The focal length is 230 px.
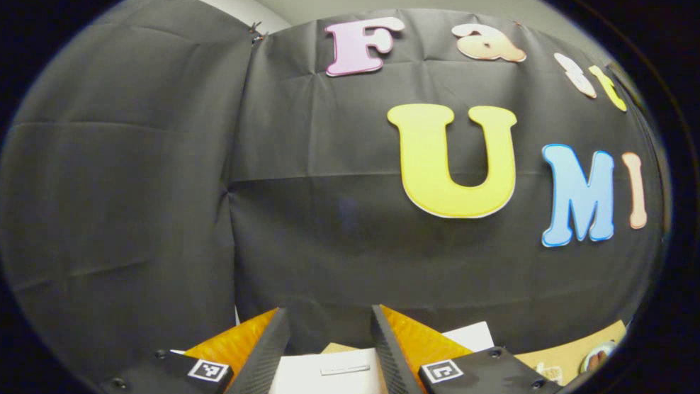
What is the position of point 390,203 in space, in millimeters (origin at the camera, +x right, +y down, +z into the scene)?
(109, 17, 599)

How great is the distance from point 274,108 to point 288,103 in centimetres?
6.0

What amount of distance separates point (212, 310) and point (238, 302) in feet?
0.486

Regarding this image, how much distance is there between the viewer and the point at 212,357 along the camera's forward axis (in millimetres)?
63

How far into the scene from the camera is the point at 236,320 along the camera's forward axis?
667 mm

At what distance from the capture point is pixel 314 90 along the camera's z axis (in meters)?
0.699

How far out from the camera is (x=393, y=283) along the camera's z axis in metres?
0.590

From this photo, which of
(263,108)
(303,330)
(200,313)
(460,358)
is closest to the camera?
(460,358)

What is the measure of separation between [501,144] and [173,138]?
0.946 meters

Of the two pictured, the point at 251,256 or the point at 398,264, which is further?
the point at 251,256

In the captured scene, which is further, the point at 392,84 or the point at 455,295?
the point at 392,84

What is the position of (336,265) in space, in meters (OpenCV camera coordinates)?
(-0.036, 0.226, 0.633)

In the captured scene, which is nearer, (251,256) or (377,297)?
(377,297)

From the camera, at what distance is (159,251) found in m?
0.445

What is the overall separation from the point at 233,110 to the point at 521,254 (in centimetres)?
112.4

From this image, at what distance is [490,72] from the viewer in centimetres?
51.9

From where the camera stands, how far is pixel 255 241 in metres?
0.700

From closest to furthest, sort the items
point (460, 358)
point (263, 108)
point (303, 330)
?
point (460, 358) → point (303, 330) → point (263, 108)

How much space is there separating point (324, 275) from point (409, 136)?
0.515 meters

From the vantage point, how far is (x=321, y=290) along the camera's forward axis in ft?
2.097

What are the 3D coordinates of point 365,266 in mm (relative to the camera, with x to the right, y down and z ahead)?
(45, 223, 612)

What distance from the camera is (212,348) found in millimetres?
71
